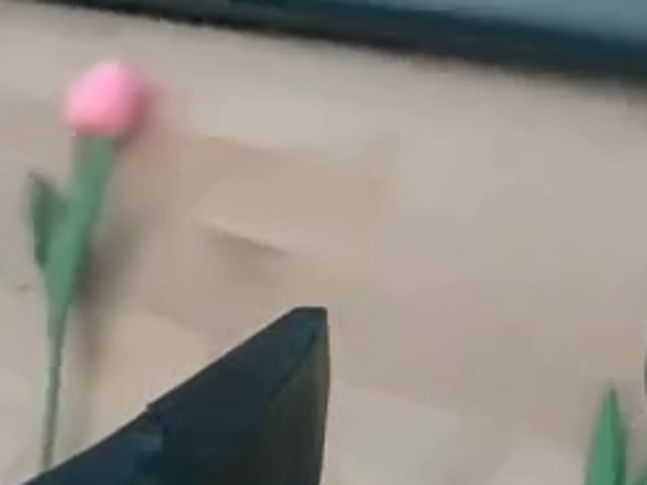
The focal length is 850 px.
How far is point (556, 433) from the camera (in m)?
0.308
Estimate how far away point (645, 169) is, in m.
0.348
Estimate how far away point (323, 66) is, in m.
0.426
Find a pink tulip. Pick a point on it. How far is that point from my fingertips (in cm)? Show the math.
Where the fingertips would meet: pixel (498, 338), depth ≈ 10.9 cm
Pink tulip: pixel (106, 100), depth ≈ 42.9 cm
Ahead = object depth - fingertip depth = 42.9 - 10.9 = 32.0 cm
Right of the fingertips ≈ -16.7 cm
Down from the fingertips ≈ -6.6 cm
Distance = √(ahead² + right² + down²) = √(32.0² + (-16.7)² + (-6.6)²) = 36.7 cm
